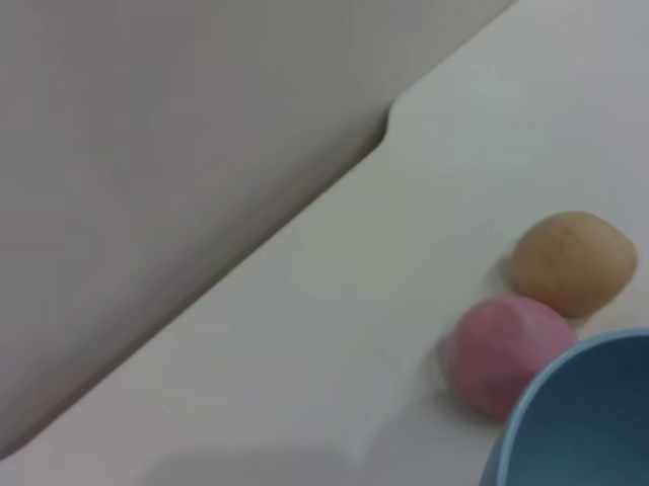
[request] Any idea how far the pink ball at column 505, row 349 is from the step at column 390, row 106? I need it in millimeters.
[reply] approx. 256 mm
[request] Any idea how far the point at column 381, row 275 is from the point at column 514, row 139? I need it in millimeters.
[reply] approx. 160 mm
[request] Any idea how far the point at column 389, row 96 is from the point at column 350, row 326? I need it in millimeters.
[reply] approx. 210 mm
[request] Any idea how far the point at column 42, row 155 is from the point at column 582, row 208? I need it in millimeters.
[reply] approx. 325 mm
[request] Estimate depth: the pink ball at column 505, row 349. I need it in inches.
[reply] approx. 11.7 in
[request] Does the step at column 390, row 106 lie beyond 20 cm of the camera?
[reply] yep
